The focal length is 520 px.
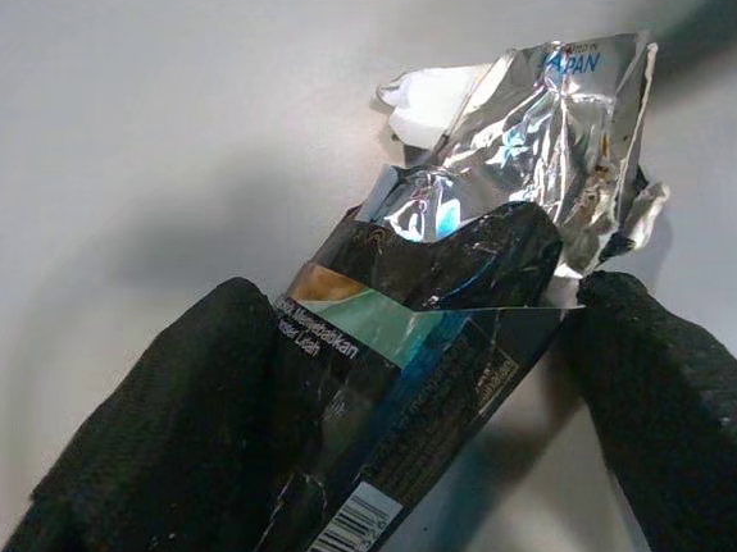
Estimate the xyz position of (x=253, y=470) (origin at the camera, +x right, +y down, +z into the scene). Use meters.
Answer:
(-0.018, 0.030, 0.080)

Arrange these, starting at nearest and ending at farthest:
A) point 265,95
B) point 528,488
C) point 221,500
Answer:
point 221,500
point 528,488
point 265,95

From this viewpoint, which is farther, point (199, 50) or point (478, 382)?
point (199, 50)

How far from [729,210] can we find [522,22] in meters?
0.057

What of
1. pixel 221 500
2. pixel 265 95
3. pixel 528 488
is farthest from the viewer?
pixel 265 95

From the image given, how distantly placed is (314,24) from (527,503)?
0.365 feet

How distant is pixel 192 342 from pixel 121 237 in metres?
0.048

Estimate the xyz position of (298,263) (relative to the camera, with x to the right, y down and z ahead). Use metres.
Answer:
(-0.013, -0.002, 0.099)

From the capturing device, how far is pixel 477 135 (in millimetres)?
96

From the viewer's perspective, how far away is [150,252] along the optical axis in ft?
0.377

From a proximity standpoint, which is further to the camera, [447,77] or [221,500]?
[447,77]

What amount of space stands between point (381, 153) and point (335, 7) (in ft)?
0.133

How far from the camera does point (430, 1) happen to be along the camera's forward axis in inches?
4.58

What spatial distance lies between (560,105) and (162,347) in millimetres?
78

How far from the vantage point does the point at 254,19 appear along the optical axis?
123mm

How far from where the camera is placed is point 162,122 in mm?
122

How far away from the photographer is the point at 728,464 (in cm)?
6.1

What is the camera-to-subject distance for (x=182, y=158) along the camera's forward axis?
0.120 m

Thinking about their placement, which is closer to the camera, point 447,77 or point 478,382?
point 478,382

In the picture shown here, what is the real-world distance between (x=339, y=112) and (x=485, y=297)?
0.058 meters

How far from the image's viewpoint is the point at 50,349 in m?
0.112

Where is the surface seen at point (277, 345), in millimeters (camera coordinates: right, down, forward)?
(-15, 12, 89)

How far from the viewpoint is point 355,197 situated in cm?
10.9
